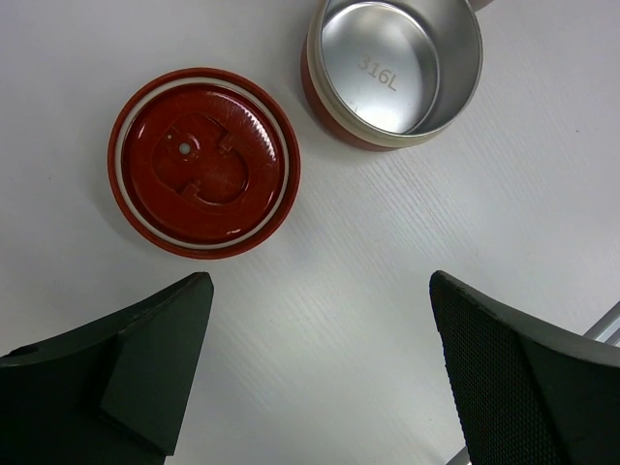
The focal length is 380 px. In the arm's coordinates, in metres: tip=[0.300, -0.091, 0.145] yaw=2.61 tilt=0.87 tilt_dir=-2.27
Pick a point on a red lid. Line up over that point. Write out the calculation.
Red lid: pixel (203, 150)
Spot straight below the gripper: (283, 256)
Offset right in the image ≈ -0.054 m
Offset up in the image ≈ 0.070 m
Image right, in the arm's axes = (cos(yaw), sin(yaw)) = (cos(2.61), sin(2.61)) = (-0.862, 0.507)
Image up, in the arm's axes = (-sin(yaw), cos(yaw)) = (-0.507, -0.862)
Move = offset right * image right + offset up * image up = -0.054 * (-0.862, 0.507) + 0.070 * (-0.507, -0.862) = (0.011, -0.088) m
Target = tip + move = (0.300, -0.091) + (0.011, -0.088) = (0.311, -0.179) m
Length of the move = sqrt(0.011^2 + (-0.088)^2) = 0.089 m
Lined up already (within 0.02 m)? 0.089 >= 0.02, so no
